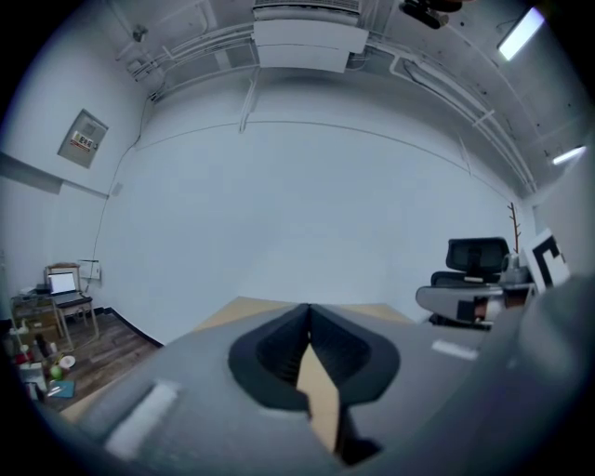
The point at <300, 188> is at a depth of 94.5 centimeters.
The range from the camera to the point at <296, 122> is 101.2 centimeters.
The range from the camera to the point at <239, 234> is 89.8 centimeters.
The range from the camera to the point at <272, 261> is 88.4 centimeters.
From where the picture was taken, the point at <360, 182> is about 96.0 centimeters away.
The depth of the point at <185, 309> is 81.6 centimeters.
In the real scene, the point at <296, 122> and the point at <300, 188> are separated by 65.7 centimeters, point to point.
